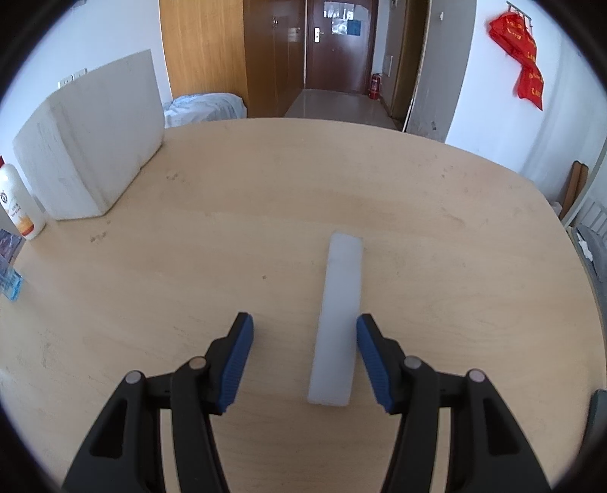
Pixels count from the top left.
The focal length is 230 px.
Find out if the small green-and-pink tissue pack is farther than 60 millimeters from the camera not visible
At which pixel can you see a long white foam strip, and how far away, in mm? [339, 315], 125 millimeters
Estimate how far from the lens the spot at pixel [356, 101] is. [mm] 2658
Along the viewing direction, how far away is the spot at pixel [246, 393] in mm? 103
